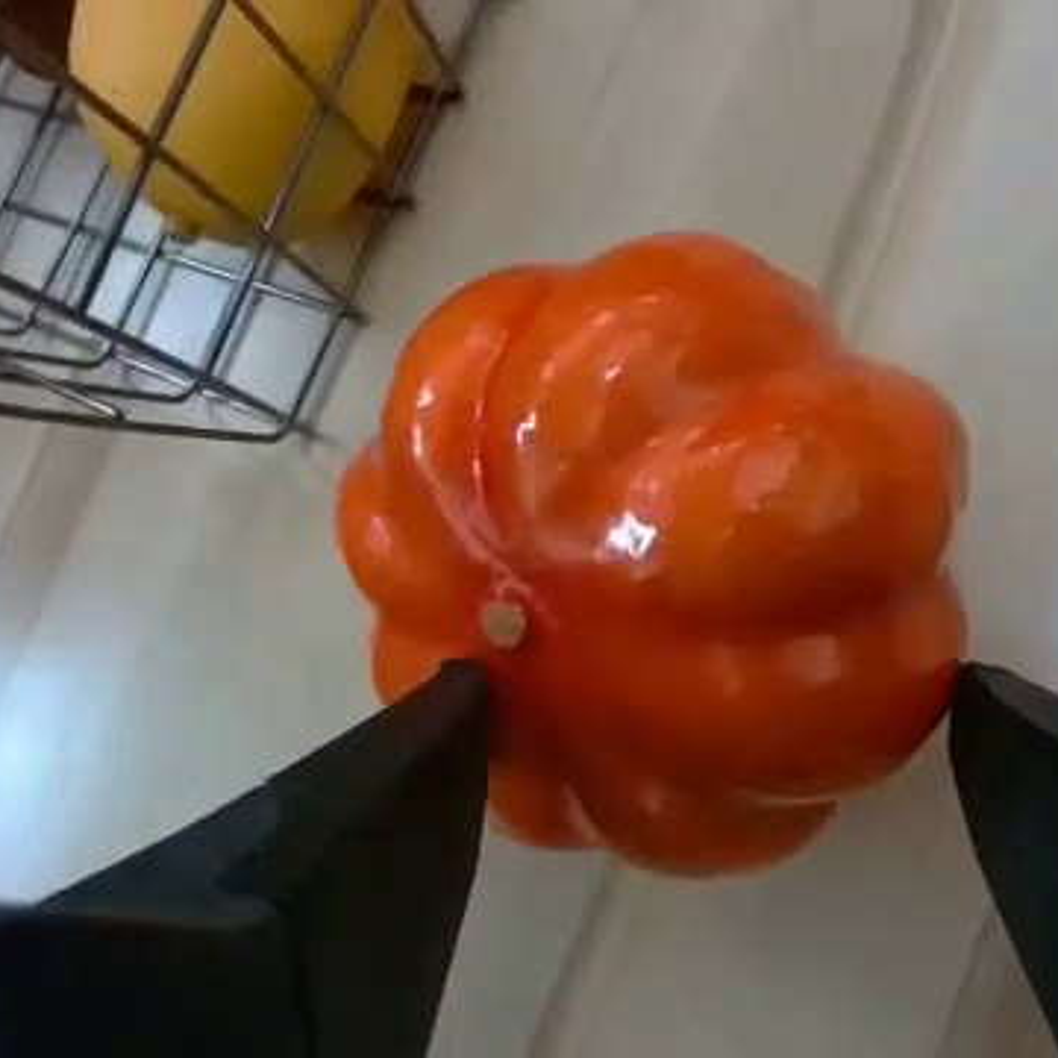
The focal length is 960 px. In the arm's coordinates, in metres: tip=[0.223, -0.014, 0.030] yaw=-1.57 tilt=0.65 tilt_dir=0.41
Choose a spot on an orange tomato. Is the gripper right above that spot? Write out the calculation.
Orange tomato: pixel (659, 486)
Going straight down, the gripper lands at: (725, 703)
Error right in the picture: about -0.001 m
Error up in the picture: about 0.018 m
Picture right, in the arm's axes = (cos(yaw), sin(yaw)) = (cos(-1.57), sin(-1.57)) = (0.001, -1.000)
Picture up, in the arm's axes = (-sin(yaw), cos(yaw)) = (1.000, 0.001)
Move = error right * picture right + error up * picture up = -0.001 * (0.001, -1.000) + 0.018 * (1.000, 0.001) = (0.018, 0.001) m
Goal = tip + move = (0.223, -0.014) + (0.018, 0.001) = (0.241, -0.013) m
Distance to move = sqrt(0.018^2 + 0.001^2) = 0.018 m
Lined up (within 0.02 m)? 0.018 < 0.02, so yes
